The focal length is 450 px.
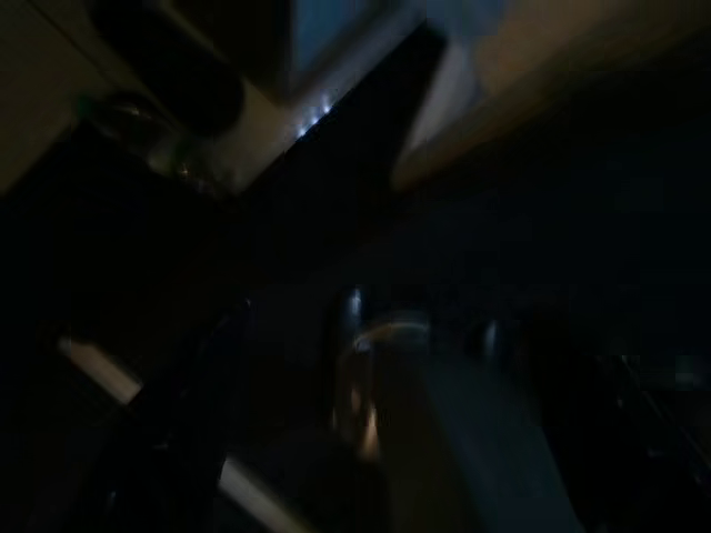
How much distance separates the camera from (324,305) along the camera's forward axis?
2.181 ft

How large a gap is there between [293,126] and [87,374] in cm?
42.3

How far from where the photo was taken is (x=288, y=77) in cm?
56.5

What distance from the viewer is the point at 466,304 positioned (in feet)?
2.35

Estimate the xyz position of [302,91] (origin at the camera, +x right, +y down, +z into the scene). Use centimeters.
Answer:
(-7.4, -22.6, 58.8)

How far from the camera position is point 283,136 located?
0.62m

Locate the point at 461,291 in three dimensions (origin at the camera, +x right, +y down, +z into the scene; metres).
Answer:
(0.160, 0.041, 0.710)

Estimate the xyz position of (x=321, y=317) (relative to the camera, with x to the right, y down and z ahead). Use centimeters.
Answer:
(-5.5, 7.6, 66.6)

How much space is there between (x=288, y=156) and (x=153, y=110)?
0.583 ft

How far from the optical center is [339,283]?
66.4 cm

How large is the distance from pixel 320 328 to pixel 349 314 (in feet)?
0.16

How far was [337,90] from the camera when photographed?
62.2cm

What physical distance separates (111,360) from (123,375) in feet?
0.09

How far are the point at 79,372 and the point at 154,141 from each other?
0.31 metres

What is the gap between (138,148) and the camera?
0.57 meters

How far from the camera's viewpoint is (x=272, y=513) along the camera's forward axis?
0.70 meters

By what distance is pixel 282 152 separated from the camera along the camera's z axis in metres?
0.62
